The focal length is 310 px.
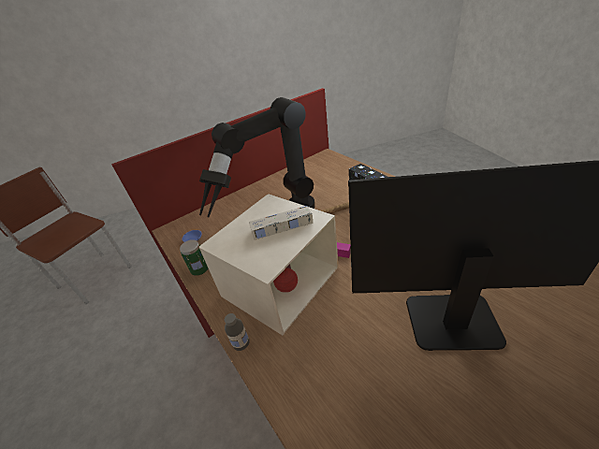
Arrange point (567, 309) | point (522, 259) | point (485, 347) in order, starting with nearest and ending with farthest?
point (522, 259) → point (485, 347) → point (567, 309)

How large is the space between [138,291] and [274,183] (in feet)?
4.814

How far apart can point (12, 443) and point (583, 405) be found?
92.92 inches

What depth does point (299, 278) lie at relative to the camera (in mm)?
1038

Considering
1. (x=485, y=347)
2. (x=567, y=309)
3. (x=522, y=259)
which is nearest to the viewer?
(x=522, y=259)

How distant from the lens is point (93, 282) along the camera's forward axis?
7.963ft

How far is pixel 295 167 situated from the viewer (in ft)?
3.968

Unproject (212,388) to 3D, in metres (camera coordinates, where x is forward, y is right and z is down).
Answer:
(1.652, -0.462, 0.877)

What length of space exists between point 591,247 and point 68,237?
8.727 feet

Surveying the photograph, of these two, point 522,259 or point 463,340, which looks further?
point 463,340

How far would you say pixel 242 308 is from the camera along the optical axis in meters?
0.961

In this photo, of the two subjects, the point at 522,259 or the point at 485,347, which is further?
the point at 485,347

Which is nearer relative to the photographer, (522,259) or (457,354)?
(522,259)

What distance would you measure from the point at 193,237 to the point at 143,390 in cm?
102.8

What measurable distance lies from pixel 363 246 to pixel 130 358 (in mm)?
1807

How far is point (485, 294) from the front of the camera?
0.907 meters

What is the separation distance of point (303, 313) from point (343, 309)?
122mm

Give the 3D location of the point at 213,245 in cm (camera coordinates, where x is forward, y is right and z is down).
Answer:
(88.9, -24.6, 6.1)

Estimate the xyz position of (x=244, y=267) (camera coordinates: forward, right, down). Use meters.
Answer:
(0.805, -0.142, 0.111)

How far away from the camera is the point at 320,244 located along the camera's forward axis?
104.0 centimetres

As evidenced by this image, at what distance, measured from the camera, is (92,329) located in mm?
2063

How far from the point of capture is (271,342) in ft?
2.863

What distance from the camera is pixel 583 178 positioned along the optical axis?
558mm
